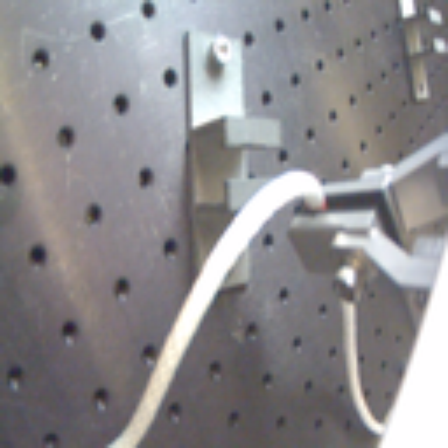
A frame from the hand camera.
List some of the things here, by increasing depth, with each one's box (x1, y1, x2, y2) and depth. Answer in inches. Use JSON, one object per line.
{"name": "gray metal bracket", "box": [186, 32, 280, 290], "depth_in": 5.3}
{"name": "small metal bracket", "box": [399, 0, 448, 102], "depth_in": 10.8}

